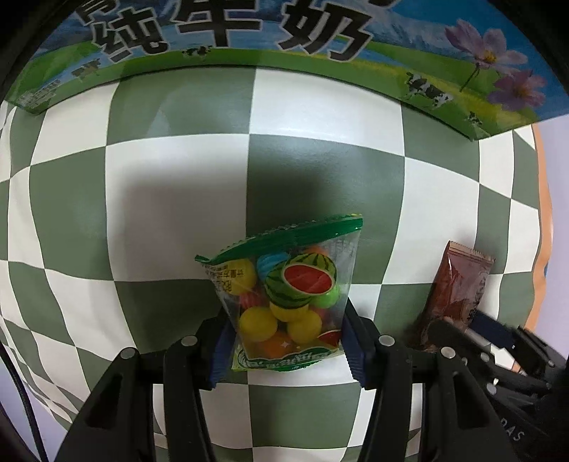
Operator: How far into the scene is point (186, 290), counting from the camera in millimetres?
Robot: It's roughly 97 mm from the lens.
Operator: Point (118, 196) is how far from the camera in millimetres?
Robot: 81 mm, roughly.
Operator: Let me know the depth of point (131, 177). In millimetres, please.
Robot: It's roughly 80 mm from the lens.
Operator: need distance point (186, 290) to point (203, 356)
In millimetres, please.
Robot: Approximately 42 mm.
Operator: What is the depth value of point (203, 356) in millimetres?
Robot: Close to 65 mm.
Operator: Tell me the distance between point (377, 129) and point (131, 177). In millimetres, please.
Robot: Close to 121 mm.
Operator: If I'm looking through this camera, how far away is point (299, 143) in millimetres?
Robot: About 88 mm.
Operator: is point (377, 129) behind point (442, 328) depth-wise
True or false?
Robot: false
